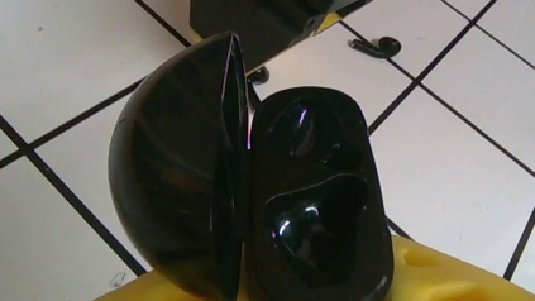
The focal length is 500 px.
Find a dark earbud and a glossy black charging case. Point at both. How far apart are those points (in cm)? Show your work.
Dark earbud: pixel (386, 48), depth: about 32.5 cm
Glossy black charging case: pixel (296, 196), depth: about 7.4 cm
Offset in the image plane: about 6.7 cm
Depth offset = 32.5 - 7.4 = 25.1 cm
Total distance = sqrt(offset in the image plane^2 + depth offset^2) = sqrt(6.7^2 + 25.1^2) = 26.0 cm
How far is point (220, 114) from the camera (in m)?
0.07
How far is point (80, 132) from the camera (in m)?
0.23
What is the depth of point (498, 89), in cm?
34.6
